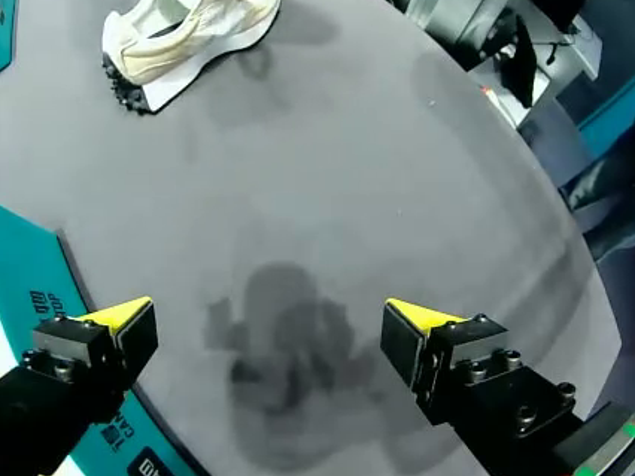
Input: Distance of pixel (538, 233) from the lens, in millimeters?
Output: 372 millimeters.
Input: Pixel (248, 360): how much farther than pixel (480, 334), in millimeters?
Output: 199 millimeters.
Input: At what distance from the camera does pixel (49, 84) appear, in millimeters?
Output: 285 millimeters.
Input: distance camera pixel (295, 33)
Use millimeters.
Output: 372 millimeters.
Input: i need the depth for pixel (164, 333)
Use millimeters.
Output: 263 millimeters.
Input: the camera and pixel (371, 436) less than 670 millimeters apart?
Output: Yep.
Input: how far is pixel (248, 360) from pixel (164, 333) in real life
Use millimeters.
Output: 82 millimeters.
